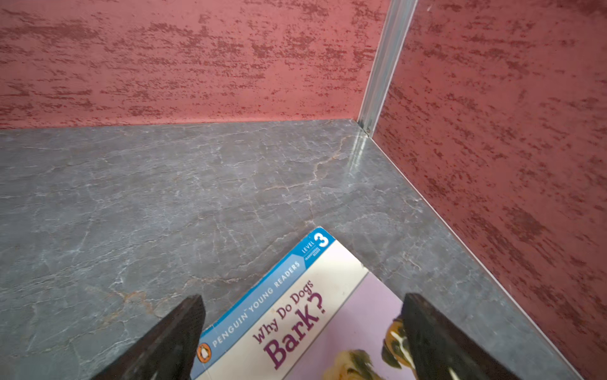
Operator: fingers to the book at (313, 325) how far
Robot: 94 mm.
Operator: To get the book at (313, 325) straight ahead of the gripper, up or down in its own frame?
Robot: Down.
